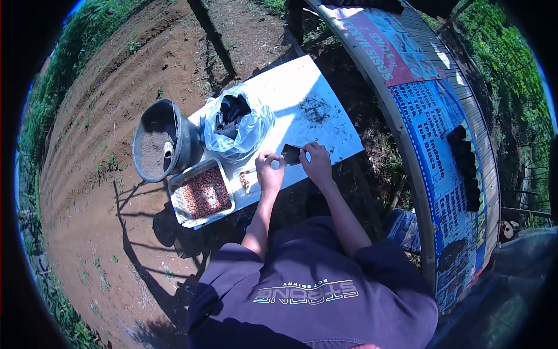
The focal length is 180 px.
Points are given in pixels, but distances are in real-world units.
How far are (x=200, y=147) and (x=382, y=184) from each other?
4.184 ft

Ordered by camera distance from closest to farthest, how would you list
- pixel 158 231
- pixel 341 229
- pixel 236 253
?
pixel 236 253 < pixel 341 229 < pixel 158 231

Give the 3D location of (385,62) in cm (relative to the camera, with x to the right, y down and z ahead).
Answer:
(42.9, -51.6, 58.7)

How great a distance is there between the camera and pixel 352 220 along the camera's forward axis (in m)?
0.421

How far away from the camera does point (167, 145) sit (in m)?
0.474

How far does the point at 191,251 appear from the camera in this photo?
1.203m

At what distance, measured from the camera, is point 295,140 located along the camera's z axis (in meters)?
0.666

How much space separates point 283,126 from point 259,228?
0.405 m

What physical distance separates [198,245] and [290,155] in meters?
1.148

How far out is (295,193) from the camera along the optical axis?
1.296 metres

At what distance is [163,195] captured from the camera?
3.930 feet

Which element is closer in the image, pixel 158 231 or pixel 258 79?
pixel 258 79

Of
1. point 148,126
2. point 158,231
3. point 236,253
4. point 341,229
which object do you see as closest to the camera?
point 236,253

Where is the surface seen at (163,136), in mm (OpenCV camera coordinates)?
(-498, -165, 567)

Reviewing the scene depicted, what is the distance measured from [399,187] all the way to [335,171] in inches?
21.44

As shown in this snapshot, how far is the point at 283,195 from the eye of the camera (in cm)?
124.4

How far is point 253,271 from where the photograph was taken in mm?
333

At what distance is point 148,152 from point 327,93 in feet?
2.519

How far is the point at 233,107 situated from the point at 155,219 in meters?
1.262

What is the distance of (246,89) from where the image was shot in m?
0.676

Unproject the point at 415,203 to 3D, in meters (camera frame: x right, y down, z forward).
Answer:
(0.528, 0.102, 0.609)

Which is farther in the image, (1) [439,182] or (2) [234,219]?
(2) [234,219]

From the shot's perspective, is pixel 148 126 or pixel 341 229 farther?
pixel 148 126
